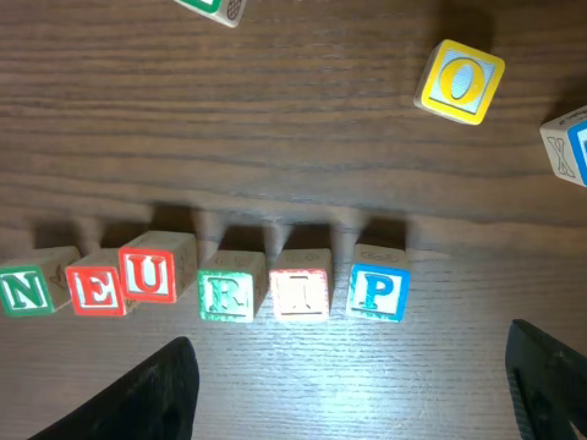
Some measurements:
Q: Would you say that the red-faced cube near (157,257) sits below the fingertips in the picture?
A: No
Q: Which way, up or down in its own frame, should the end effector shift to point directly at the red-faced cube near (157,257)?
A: Down
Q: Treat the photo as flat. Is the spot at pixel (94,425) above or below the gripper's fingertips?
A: Below
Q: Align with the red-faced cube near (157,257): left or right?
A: Left
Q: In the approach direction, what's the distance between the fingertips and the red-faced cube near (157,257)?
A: About 10.8 cm
